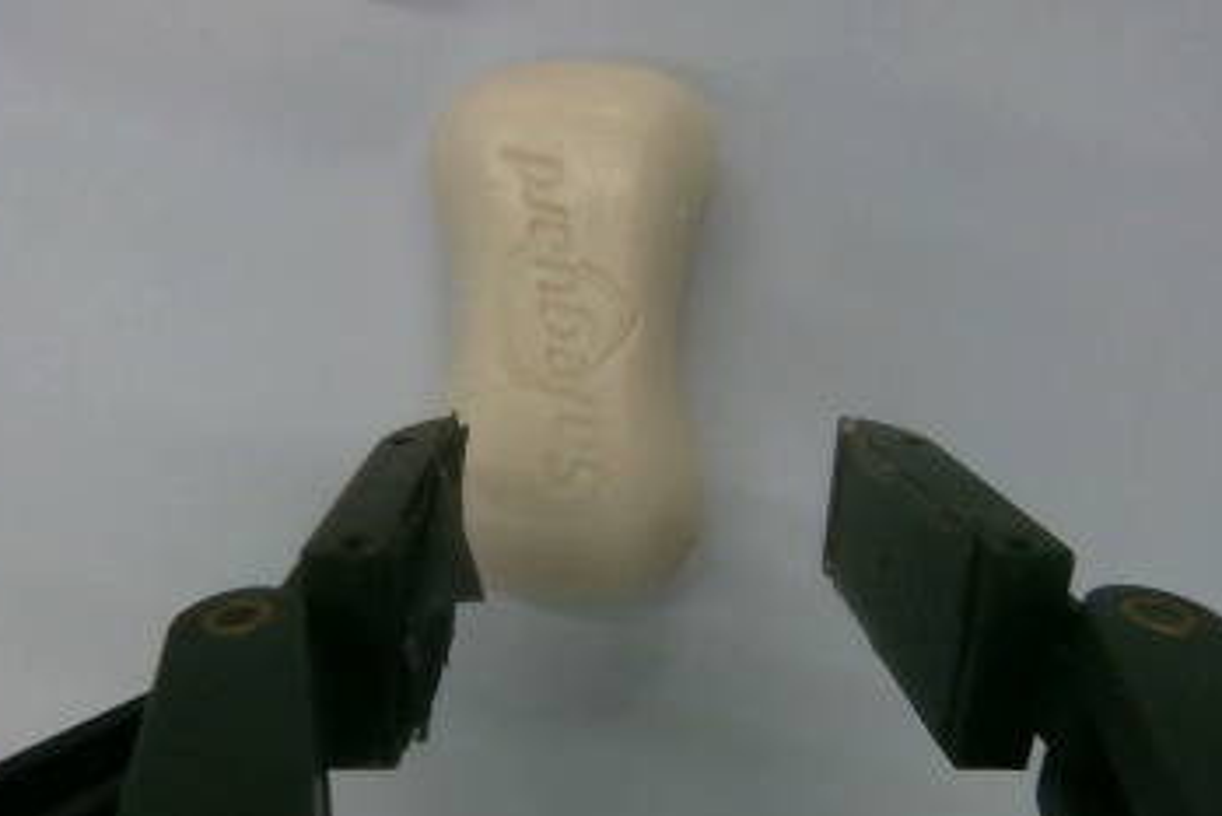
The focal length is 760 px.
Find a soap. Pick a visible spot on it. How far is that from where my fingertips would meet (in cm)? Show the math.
Where the fingertips would meet: at (636, 464), depth ≈ 11.2 cm
Soap: at (575, 141), depth ≈ 12.6 cm
Forward = object depth - fingertip depth = 12.6 - 11.2 = 1.4 cm
Right of the fingertips ≈ -0.9 cm
Down from the fingertips ≈ -5.2 cm
Total distance = √(forward² + right² + down²) = √(1.4² + (-0.9)² + (-5.2)²) = 5.5 cm
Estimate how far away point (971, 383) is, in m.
0.151
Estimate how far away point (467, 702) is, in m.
0.162
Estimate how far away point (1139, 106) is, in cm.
14.5
